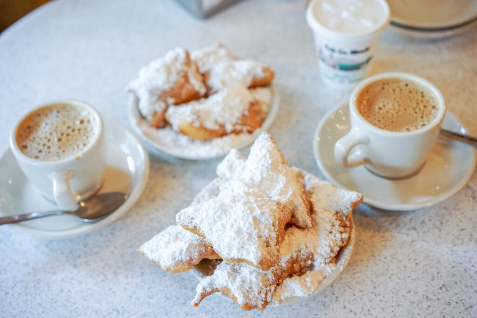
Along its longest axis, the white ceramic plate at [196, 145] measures 13.2 centimeters.
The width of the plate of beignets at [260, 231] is 18.1 centimeters.
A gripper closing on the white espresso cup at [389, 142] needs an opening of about 9.4 centimeters.
